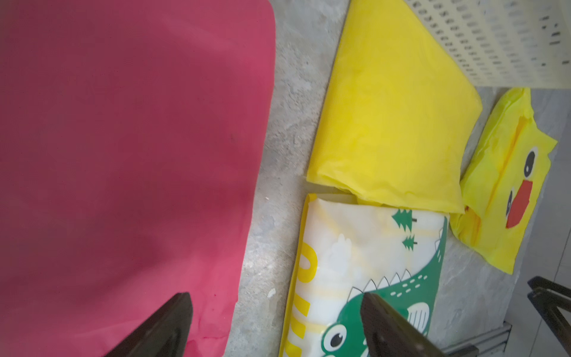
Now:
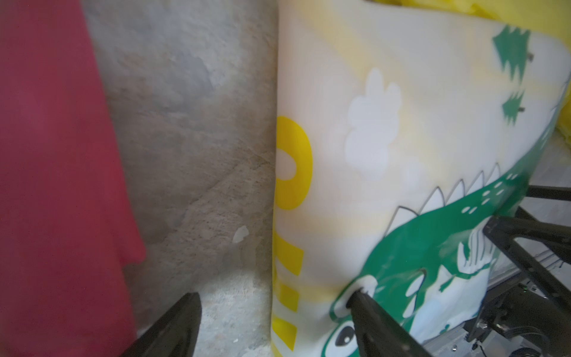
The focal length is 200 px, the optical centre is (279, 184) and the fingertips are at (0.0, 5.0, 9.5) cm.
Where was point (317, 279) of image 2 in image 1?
[315, 319]
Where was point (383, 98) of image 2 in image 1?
[344, 243]
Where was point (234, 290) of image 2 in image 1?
[262, 325]
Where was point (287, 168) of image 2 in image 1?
[306, 264]
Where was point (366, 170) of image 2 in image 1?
[336, 272]
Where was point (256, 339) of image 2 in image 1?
out of view
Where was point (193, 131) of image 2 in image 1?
[263, 243]
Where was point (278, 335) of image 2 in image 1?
[289, 355]
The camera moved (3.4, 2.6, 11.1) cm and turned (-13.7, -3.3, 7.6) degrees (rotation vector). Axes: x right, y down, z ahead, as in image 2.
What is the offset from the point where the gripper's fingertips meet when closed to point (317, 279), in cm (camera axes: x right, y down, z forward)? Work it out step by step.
In image 1: (315, 319)
Lens distortion: small, but non-square pixels can throw off triangulation
Depth by eye: about 8.7 cm
Right of the camera: about 1.7 cm
Down from the camera: about 3.9 cm
From the fingertips = (right, down, depth) - fingertips = (1.7, 3.9, 8.7) - (0.0, 5.0, 9.5) = (1.7, -1.1, -0.8) cm
Between the fingers? maybe
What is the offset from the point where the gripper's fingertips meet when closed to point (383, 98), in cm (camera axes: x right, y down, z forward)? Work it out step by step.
In image 1: (344, 243)
Lens distortion: small, but non-square pixels can throw off triangulation
Depth by eye: about 7.6 cm
Right of the camera: about 3.9 cm
Down from the camera: about -3.0 cm
From the fingertips = (right, down, depth) - fingertips = (3.9, -3.0, 7.6) - (0.0, 5.0, 9.5) = (3.9, -8.0, -1.9) cm
Between the fingers? no
